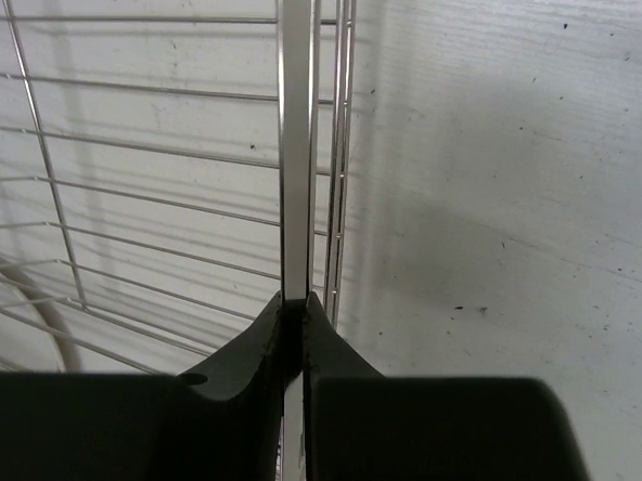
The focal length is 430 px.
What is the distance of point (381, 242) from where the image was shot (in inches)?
8.56

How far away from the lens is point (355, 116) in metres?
0.20

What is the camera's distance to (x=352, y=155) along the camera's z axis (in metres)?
0.21

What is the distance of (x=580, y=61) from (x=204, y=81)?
17.0cm

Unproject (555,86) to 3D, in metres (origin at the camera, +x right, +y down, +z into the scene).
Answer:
(0.089, -0.059, 0.163)

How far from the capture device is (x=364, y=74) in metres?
0.19

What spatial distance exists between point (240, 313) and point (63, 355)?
23.8cm

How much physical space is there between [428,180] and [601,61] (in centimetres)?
7.6

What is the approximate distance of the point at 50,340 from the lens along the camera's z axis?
0.39m

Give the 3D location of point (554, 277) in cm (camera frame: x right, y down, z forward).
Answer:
(10.5, 1.7, 19.0)

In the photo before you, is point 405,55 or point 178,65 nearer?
point 405,55

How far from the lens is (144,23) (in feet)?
0.73

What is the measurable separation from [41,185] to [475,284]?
30.7 centimetres

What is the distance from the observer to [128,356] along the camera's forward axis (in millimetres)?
353

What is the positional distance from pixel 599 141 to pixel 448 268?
0.08 meters

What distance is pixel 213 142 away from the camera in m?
0.23

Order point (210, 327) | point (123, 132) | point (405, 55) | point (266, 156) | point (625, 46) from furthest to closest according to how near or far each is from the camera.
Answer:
point (210, 327), point (123, 132), point (266, 156), point (405, 55), point (625, 46)

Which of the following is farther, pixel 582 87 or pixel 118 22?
pixel 118 22

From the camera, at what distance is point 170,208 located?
0.875 ft

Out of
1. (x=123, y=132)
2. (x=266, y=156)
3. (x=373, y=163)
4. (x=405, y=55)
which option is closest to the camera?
(x=405, y=55)

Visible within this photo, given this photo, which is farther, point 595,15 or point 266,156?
point 266,156

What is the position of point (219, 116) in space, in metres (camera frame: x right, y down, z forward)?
(-0.054, -0.066, 0.227)

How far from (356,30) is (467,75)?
0.05 metres
